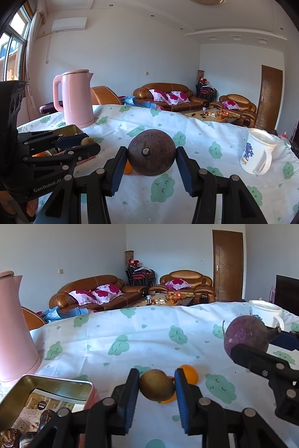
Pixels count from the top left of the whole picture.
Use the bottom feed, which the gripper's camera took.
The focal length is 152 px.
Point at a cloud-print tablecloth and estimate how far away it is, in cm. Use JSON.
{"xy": [116, 344], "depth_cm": 34.7}
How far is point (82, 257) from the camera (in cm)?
265.9
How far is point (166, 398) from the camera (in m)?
0.11
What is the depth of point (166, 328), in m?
0.39
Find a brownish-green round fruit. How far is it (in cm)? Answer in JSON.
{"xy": [156, 384], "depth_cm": 10.7}
